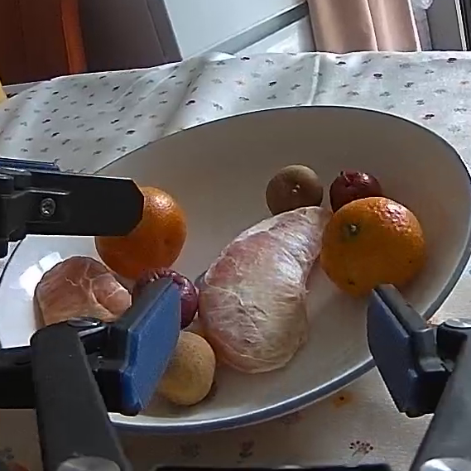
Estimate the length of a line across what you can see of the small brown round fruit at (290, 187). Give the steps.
True span ≈ 2.6 cm
Endpoints: (265, 193), (320, 182)
Apparent span = √((320 - 265)² + (193 - 182)²) = 56 px
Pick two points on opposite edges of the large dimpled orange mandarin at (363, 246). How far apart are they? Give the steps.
True span ≈ 4.2 cm
Endpoints: (320, 255), (423, 234)
Apparent span = √((423 - 320)² + (255 - 234)²) = 105 px
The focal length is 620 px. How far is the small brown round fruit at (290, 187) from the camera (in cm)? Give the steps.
Depth = focal length × true span / apparent span = 620 × 2.6 / 56 = 28.8 cm
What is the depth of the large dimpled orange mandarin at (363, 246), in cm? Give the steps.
Depth = focal length × true span / apparent span = 620 × 4.2 / 105 = 24.8 cm
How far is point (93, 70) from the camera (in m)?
1.301
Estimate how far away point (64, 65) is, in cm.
109.2
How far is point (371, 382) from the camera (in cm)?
20.7
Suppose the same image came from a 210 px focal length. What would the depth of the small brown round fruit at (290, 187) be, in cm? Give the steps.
Depth = focal length × true span / apparent span = 210 × 2.6 / 56 = 9.8 cm
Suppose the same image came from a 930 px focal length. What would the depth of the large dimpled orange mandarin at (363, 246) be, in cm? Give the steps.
Depth = focal length × true span / apparent span = 930 × 4.2 / 105 = 37.2 cm
